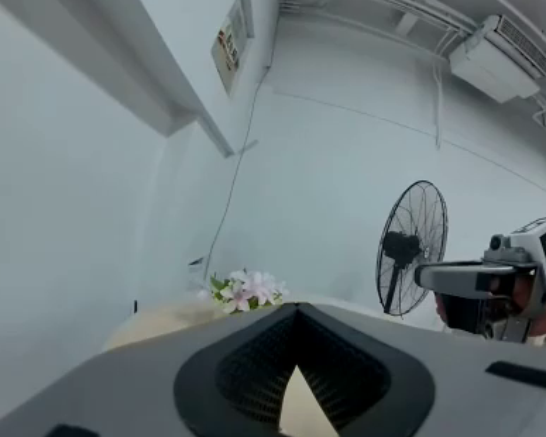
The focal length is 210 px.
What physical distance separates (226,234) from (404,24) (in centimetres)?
267.5

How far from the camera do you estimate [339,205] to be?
5.429ft

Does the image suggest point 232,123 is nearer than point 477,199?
Yes

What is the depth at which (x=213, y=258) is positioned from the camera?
5.440ft

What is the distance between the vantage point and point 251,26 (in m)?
1.08

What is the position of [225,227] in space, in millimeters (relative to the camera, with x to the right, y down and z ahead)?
(-375, 74, 1661)

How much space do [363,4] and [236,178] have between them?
83.03 inches

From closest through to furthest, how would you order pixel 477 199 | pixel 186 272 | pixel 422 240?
pixel 422 240 → pixel 186 272 → pixel 477 199

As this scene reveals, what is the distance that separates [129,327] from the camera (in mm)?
465

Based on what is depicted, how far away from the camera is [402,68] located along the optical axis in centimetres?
162.8

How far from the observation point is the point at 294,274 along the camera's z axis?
166.2 centimetres

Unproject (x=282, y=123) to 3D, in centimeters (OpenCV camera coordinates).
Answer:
(7.3, -79.0, 165.5)

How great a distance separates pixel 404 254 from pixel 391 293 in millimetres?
252

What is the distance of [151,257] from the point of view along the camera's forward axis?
932 millimetres

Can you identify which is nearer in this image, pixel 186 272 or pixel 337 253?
pixel 186 272

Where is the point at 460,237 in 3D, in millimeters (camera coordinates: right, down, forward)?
(1810, 227, 1633)

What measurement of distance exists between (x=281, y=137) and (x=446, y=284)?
1.66m

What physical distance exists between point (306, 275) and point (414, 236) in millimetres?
865

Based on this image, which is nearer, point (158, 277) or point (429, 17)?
point (158, 277)

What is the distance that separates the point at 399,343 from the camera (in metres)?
0.06

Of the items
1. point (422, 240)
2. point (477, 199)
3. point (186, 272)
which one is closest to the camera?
point (422, 240)

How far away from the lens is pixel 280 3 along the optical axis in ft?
4.75

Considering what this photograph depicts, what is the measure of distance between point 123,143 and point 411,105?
89.44 inches
